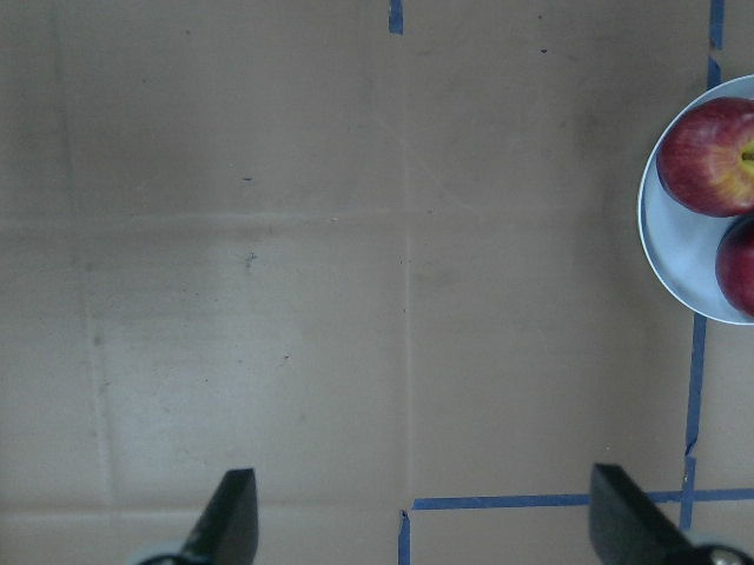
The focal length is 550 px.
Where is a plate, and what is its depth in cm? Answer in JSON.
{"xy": [681, 238], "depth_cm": 41.3}
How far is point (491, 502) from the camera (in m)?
0.452
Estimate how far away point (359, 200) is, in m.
0.415
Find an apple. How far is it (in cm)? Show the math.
Position in the image: (705, 155)
Opposite edges: (705, 102), (705, 213)
Apparent size = 213 - 102 = 111 px
Actual size ≈ 7.2 cm
Distance = focal length * actual size / apparent size = 550 * 7.2 / 111 = 35.7 cm
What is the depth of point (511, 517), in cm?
45.4
